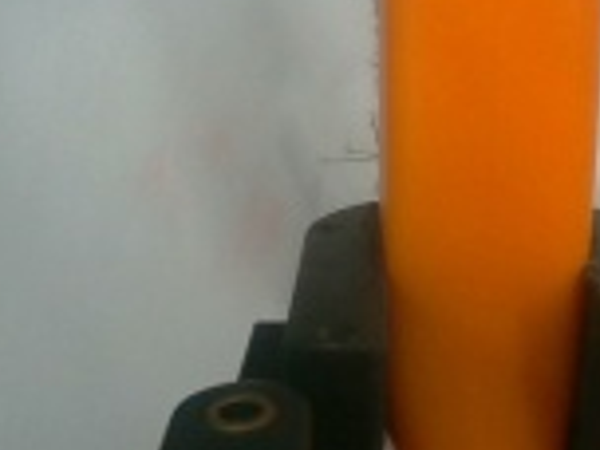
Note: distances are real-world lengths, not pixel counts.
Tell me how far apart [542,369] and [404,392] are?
0.01 m

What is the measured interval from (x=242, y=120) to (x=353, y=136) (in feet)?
0.11

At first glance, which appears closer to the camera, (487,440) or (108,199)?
(487,440)

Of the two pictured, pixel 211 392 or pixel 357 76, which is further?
pixel 357 76

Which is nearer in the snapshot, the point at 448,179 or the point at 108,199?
the point at 448,179

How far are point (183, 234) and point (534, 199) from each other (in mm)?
178

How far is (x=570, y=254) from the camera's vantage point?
0.09 meters

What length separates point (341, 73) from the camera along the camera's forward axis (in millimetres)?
259

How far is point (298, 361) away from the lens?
7.6 cm

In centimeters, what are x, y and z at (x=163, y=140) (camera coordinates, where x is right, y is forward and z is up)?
(-4.0, 26.5, 2.6)

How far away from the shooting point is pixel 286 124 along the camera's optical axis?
0.26 metres

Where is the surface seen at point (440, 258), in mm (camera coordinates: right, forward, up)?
(14, 86, -3)

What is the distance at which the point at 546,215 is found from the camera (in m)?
0.08

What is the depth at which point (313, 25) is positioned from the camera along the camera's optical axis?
0.27 m

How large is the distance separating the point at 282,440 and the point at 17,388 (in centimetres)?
20.0

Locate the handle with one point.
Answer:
[491,53]

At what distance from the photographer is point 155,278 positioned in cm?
25.1

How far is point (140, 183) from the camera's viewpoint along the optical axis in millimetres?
262
